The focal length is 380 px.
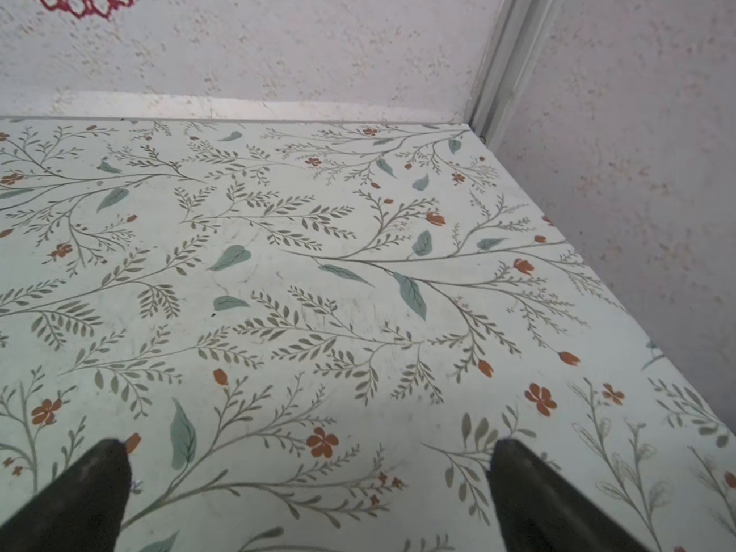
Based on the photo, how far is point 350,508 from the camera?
180 millimetres

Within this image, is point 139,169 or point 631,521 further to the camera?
point 139,169

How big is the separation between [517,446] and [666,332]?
0.310m

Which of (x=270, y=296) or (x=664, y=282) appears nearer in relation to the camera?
(x=270, y=296)

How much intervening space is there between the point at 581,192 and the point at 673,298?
11.6 centimetres

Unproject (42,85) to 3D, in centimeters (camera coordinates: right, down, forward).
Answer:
(-35.8, -19.4, 35.6)

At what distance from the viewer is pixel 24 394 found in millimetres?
175

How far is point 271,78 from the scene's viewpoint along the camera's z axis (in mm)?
419

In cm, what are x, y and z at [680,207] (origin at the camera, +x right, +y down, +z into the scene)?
(23.1, -4.9, 32.4)

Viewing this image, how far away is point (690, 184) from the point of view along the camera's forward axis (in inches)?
12.42

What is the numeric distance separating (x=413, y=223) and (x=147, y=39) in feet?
1.096

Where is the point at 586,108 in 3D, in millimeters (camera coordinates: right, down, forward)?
(203, -149, 388)

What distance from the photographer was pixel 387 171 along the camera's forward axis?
1.226 feet

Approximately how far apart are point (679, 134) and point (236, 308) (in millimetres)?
346

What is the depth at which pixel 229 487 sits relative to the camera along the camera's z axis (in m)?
0.173

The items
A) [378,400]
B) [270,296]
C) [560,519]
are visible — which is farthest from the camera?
[270,296]

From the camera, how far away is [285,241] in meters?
0.284

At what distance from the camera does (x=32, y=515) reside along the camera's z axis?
0.063 metres

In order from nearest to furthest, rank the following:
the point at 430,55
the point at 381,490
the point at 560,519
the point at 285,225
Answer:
the point at 560,519 → the point at 381,490 → the point at 285,225 → the point at 430,55

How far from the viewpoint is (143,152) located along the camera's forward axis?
0.326 metres

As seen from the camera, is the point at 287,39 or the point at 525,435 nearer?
the point at 525,435

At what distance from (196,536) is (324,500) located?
0.184 ft

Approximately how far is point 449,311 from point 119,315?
0.694 ft
